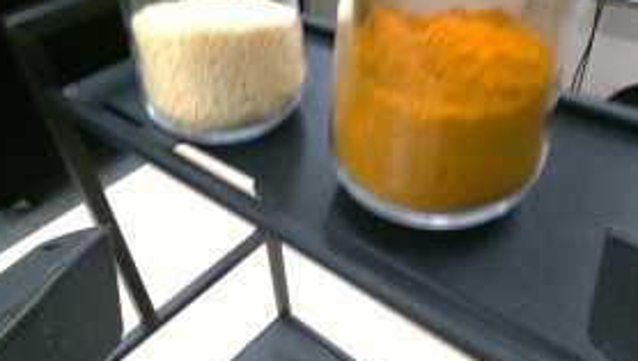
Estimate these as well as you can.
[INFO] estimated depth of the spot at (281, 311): 0.459 meters.
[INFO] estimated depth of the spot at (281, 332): 0.449 meters.
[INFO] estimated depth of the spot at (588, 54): 1.491 meters.
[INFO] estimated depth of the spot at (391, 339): 0.445 meters.
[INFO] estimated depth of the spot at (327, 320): 0.464 meters.
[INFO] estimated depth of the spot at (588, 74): 1.516 meters.
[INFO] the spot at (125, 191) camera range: 0.623 meters.
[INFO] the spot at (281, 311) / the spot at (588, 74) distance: 1.417 meters.
